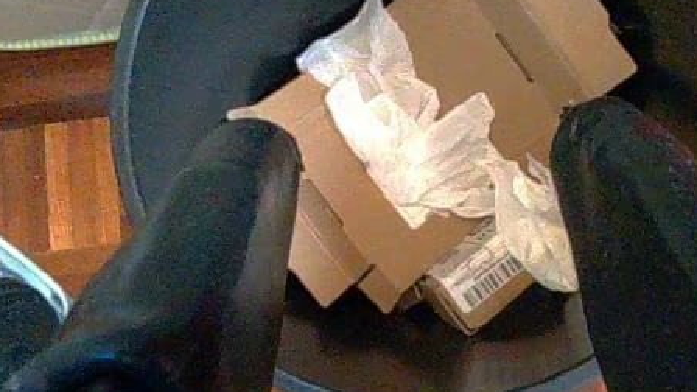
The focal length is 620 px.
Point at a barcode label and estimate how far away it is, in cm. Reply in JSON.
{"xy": [507, 268], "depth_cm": 36.1}
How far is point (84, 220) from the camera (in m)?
0.60
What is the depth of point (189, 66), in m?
0.33
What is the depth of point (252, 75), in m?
0.38
